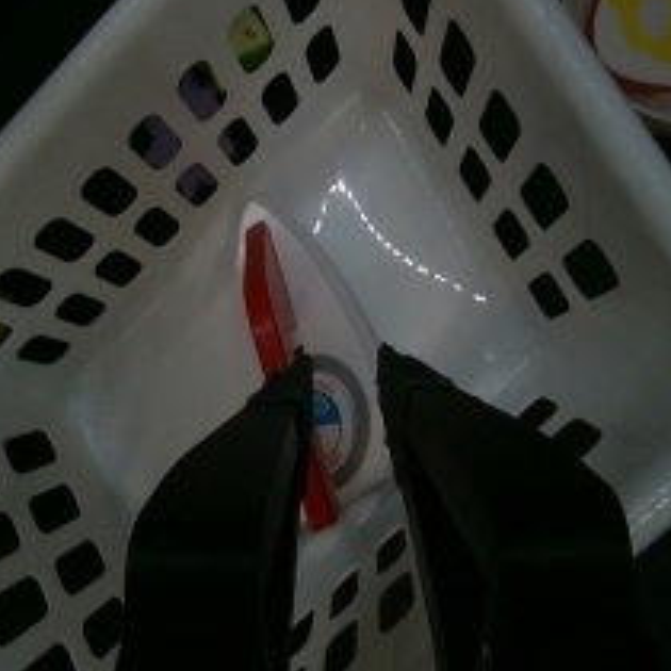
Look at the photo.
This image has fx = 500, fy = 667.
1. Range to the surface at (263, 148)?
approximately 26.3 cm
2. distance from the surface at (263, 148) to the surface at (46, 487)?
approximately 17.6 cm
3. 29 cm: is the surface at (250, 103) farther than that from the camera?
no
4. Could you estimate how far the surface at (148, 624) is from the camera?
approximately 7.0 cm
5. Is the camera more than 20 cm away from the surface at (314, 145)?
yes
